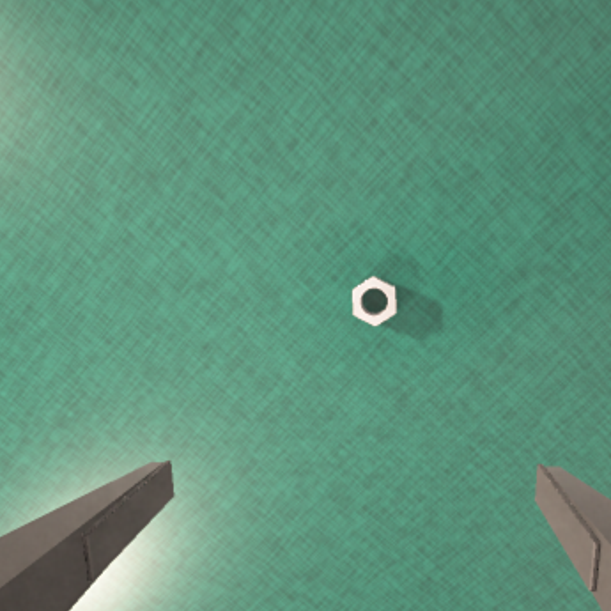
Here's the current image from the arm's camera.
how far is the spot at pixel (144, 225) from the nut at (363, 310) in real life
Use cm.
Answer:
around 11.0 cm
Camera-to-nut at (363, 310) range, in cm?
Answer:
around 24.1 cm
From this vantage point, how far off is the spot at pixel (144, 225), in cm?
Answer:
around 26.5 cm
